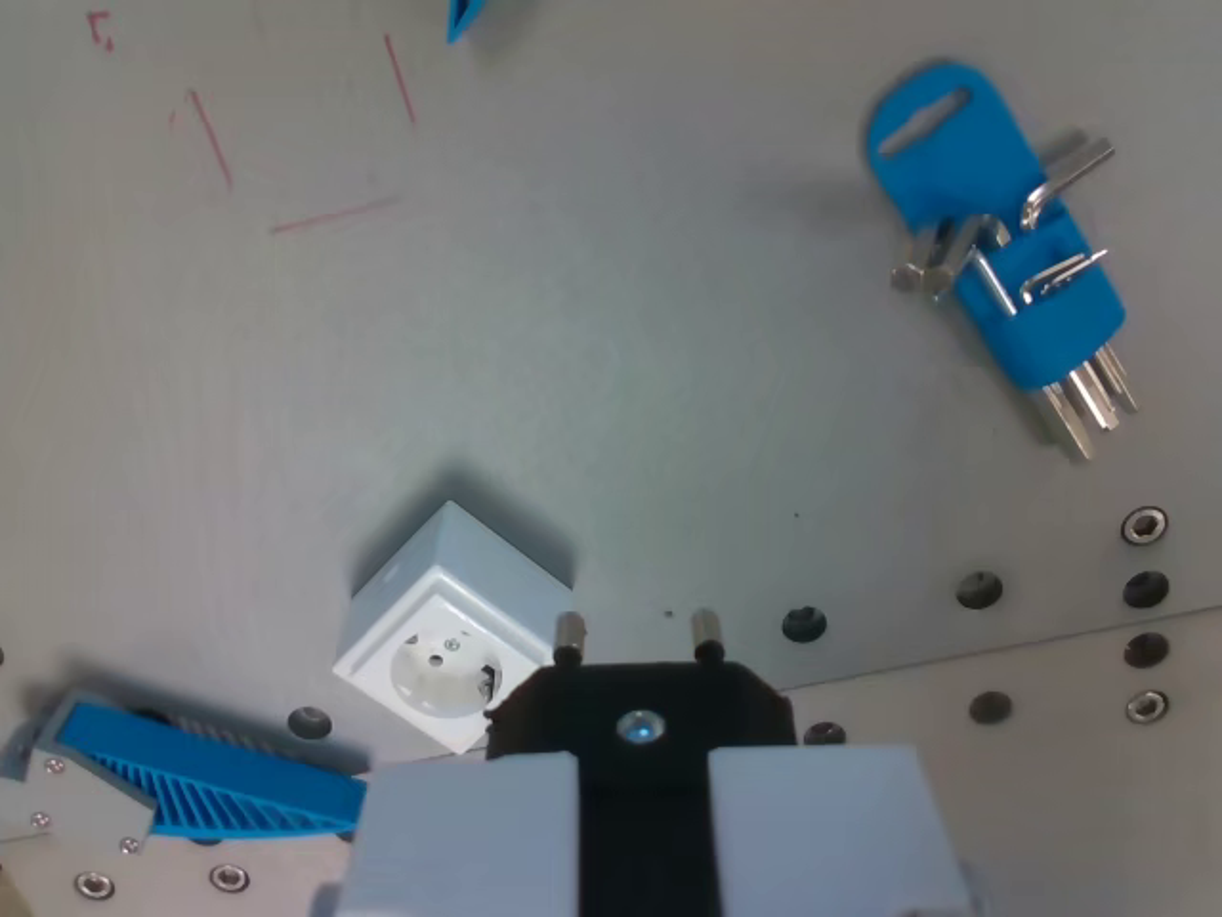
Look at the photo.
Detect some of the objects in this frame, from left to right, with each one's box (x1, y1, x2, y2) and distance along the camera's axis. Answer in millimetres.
1. blue ribbed plastic part: [57, 703, 367, 839], 468 mm
2. white power socket: [332, 502, 573, 753], 407 mm
3. blue plastic piece: [867, 63, 1125, 390], 381 mm
4. blue hex key set: [867, 63, 1136, 458], 381 mm

